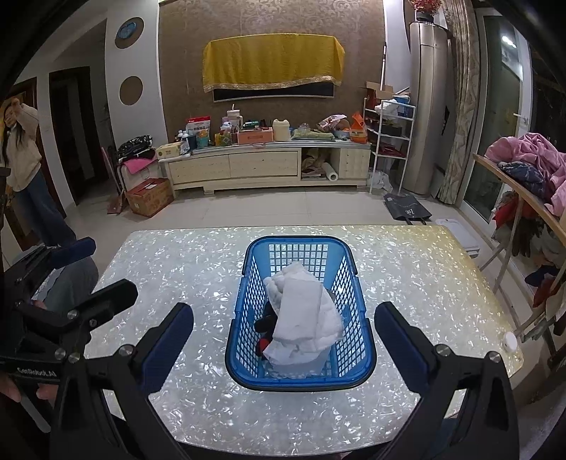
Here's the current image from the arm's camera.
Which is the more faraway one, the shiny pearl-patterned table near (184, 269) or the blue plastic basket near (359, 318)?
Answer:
The shiny pearl-patterned table.
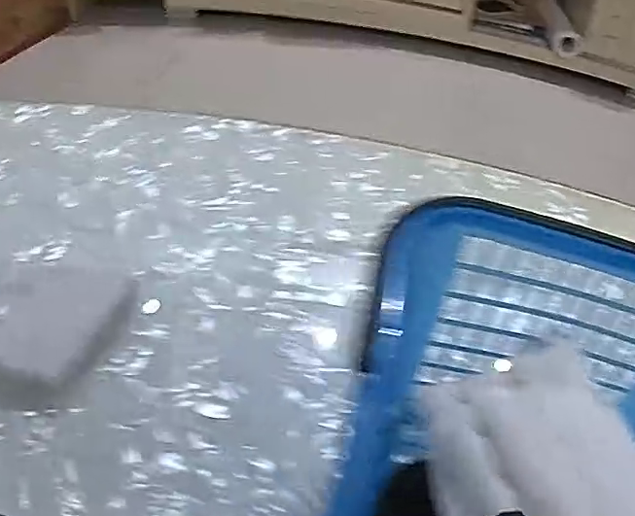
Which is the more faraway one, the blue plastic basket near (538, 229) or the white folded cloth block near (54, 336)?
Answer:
The white folded cloth block.
